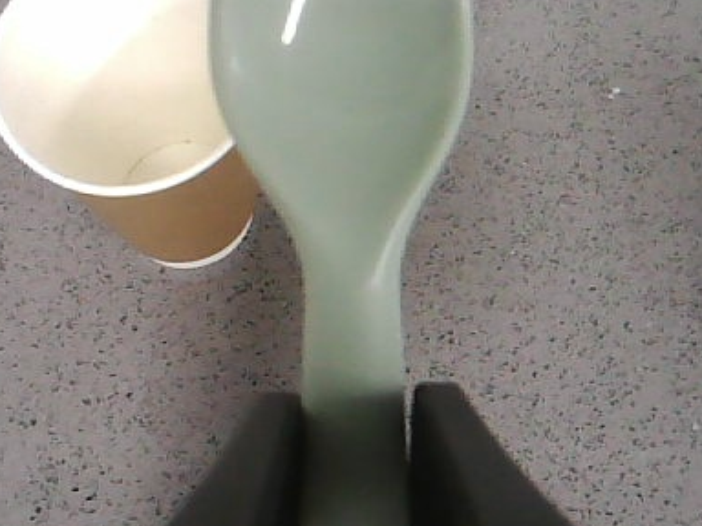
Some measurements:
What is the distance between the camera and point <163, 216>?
around 29.2cm
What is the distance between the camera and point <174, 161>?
around 38.9cm
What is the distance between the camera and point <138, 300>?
around 38.5cm
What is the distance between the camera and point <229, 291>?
around 38.7cm
